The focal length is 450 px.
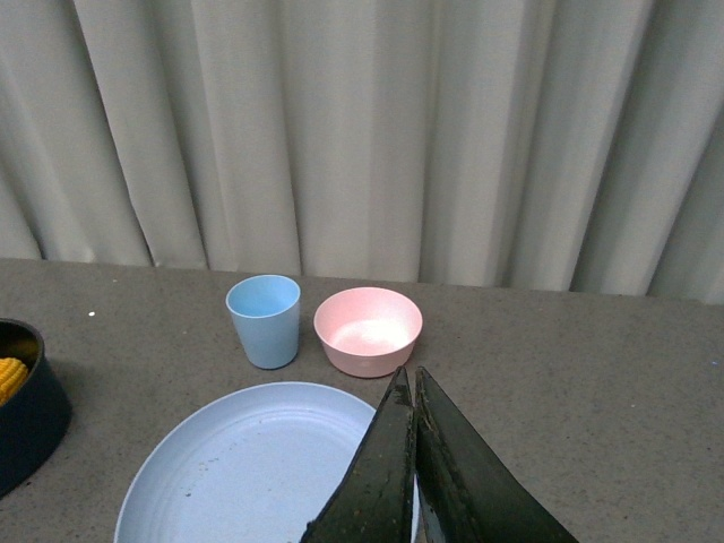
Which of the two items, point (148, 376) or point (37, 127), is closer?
point (148, 376)

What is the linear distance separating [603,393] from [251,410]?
0.360 metres

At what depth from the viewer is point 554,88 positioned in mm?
524

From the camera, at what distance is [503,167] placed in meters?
0.550

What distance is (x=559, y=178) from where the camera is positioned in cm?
56.4

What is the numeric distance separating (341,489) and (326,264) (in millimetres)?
600

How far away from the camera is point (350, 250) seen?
0.634 metres

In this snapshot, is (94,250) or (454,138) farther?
(94,250)

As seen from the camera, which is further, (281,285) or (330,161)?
(330,161)

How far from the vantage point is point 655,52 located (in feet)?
1.619

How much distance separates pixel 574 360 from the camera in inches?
20.04

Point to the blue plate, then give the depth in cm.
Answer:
[226, 475], 38.2 cm

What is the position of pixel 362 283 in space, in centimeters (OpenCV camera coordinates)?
(0.0, 0.9, 65.1)

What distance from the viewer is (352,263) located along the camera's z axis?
25.41 inches

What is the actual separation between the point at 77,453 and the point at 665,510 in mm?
513

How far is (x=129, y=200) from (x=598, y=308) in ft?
2.176

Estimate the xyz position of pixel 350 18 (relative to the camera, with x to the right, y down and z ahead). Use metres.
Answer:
(-0.013, -0.268, 0.464)

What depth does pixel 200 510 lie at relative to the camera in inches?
14.04
